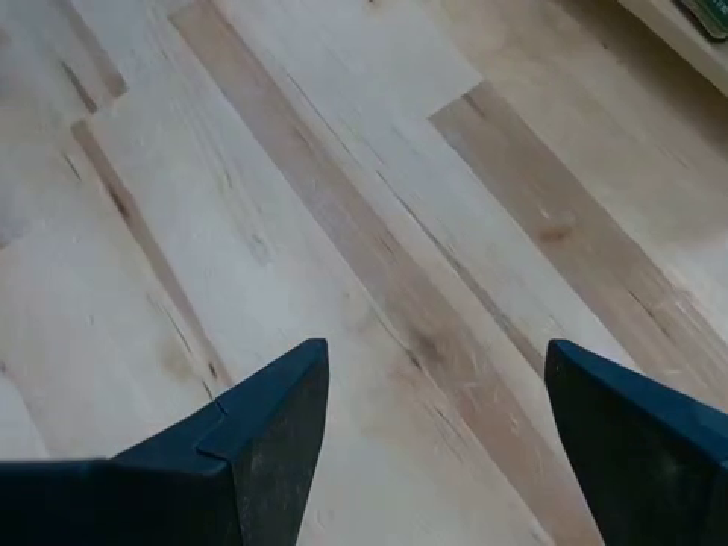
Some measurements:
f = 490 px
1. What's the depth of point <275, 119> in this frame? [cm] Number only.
29.3
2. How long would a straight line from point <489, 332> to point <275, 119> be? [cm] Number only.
17.4
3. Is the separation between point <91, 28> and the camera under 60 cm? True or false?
true
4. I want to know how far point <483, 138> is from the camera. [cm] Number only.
27.8
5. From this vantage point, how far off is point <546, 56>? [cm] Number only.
28.8
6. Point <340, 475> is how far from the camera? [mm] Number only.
238
